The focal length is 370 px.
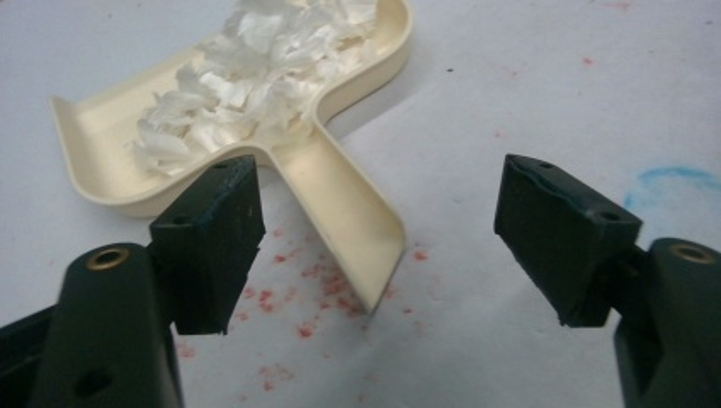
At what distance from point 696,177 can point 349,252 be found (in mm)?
137

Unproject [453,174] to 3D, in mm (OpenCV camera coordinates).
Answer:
(39, -13, 155)

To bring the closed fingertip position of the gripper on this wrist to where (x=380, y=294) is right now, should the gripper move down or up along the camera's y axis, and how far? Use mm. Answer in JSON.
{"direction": "down", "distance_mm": 38}

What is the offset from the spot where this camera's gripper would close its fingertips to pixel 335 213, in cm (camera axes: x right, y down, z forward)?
(-1.5, 0.8, 4.7)

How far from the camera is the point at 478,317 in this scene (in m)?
0.13

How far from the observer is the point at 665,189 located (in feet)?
0.46

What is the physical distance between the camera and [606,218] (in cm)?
7.4

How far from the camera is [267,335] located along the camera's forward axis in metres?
0.14

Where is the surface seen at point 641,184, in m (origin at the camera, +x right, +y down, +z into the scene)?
(0.109, -0.008, 0.142)

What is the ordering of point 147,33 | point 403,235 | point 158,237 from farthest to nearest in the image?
point 147,33 → point 403,235 → point 158,237

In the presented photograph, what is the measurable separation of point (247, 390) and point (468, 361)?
0.08 metres

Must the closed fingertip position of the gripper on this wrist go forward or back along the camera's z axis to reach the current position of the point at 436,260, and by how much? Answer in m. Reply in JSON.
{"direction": "forward", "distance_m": 0.032}

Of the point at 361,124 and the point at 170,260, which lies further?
the point at 361,124

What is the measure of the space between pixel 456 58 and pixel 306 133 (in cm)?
8.5

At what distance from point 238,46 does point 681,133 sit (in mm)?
190

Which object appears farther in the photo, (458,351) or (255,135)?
(255,135)

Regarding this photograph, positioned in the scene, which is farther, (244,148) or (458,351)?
(244,148)

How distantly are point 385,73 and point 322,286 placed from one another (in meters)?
0.10

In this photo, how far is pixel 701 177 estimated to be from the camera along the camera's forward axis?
0.14 m

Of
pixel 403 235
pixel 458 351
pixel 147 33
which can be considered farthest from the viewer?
pixel 147 33

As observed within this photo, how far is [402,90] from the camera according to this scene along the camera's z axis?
180 mm

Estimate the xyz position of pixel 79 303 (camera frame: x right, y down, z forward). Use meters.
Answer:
(-0.047, 0.016, 0.061)

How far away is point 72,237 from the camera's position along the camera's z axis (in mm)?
166

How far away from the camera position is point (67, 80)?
0.22 m

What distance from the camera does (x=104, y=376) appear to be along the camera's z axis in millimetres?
50

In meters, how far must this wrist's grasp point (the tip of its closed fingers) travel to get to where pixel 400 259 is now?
0.04
